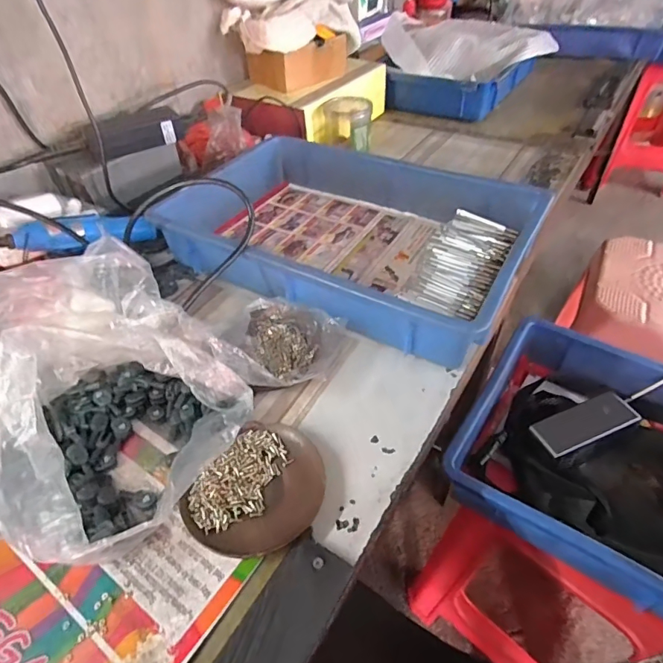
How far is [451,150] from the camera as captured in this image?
2.878 feet

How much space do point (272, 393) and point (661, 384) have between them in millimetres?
483

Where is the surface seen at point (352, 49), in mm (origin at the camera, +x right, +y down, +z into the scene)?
(41, -549, 881)

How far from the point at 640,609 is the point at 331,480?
13.68 inches

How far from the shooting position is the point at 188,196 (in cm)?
64.6

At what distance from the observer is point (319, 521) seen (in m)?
0.365

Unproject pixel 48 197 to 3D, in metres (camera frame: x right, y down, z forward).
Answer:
(-0.366, -0.173, 0.586)

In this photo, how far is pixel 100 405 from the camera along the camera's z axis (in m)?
0.430

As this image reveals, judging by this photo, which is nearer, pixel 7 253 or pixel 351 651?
pixel 351 651

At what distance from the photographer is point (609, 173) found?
6.807 feet

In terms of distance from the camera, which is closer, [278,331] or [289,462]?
[289,462]

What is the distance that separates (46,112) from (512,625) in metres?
1.130

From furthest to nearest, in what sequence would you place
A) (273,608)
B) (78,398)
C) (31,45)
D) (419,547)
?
(419,547), (31,45), (78,398), (273,608)

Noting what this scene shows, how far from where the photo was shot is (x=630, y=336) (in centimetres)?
77.4

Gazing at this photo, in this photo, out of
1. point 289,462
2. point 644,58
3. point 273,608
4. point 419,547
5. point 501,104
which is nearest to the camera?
point 273,608

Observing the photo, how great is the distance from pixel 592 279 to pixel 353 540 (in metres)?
0.795

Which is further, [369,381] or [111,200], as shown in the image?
[111,200]

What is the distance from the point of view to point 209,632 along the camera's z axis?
1.021 feet

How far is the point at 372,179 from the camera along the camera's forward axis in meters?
0.698

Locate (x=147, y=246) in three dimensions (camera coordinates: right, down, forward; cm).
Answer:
(-26.1, -12.0, 64.0)

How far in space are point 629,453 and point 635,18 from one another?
1264 millimetres

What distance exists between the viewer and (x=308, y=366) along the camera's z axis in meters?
0.464

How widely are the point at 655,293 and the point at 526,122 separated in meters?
0.472
